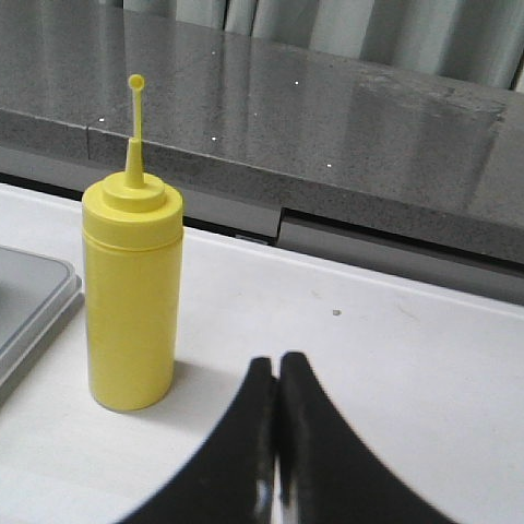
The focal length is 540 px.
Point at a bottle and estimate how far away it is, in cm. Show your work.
Location: (131, 210)
Endpoints: (83, 242), (181, 242)
Size in the image = 181 - 83 = 98 px
Actual size: about 5.9 cm
Distance from the camera = focal length * actual size / size in the image = 540 * 5.9 / 98 = 32.5 cm
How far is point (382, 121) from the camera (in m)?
0.77
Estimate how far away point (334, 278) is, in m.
0.58
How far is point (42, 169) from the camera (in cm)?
63.2
